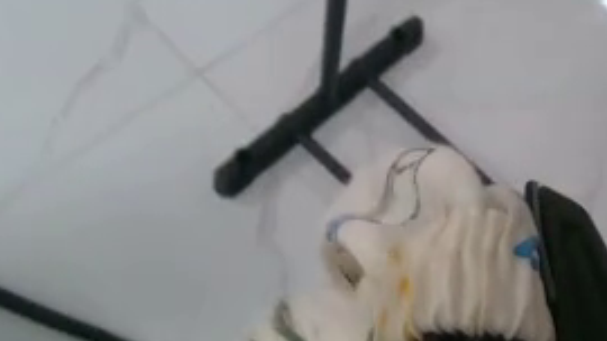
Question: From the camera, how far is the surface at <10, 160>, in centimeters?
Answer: I'd estimate 105.3 centimeters.

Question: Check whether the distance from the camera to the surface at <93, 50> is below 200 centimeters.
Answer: yes

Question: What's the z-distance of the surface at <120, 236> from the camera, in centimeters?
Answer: Approximately 101.4 centimeters.

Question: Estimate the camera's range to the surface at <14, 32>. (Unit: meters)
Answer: 1.131 meters or so.

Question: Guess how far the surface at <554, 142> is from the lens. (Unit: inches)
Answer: Estimated at 42.9 inches.

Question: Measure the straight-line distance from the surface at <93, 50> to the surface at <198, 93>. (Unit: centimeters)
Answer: Straight line: 15.8 centimeters.

